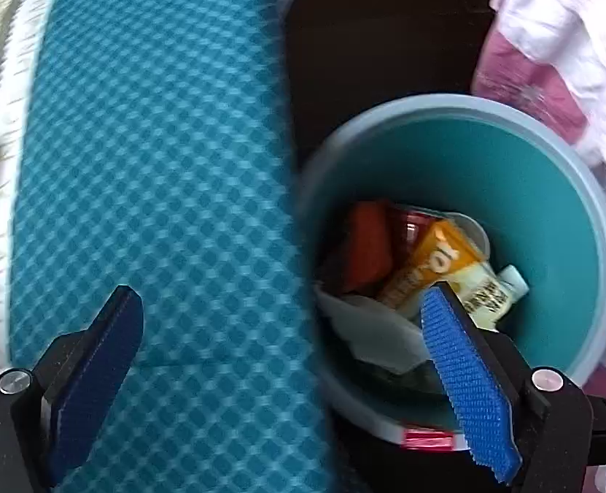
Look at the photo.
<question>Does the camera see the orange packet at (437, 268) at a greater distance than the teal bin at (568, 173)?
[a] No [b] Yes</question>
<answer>b</answer>
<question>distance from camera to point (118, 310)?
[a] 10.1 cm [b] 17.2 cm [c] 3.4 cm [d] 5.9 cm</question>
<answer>a</answer>
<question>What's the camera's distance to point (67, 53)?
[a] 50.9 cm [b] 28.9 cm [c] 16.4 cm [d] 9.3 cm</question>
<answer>b</answer>
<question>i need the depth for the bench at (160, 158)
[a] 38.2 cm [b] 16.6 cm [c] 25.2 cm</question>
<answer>c</answer>
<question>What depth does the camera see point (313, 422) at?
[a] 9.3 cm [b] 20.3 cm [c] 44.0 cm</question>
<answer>b</answer>
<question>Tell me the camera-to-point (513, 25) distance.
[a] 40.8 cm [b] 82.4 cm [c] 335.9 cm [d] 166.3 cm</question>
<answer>a</answer>
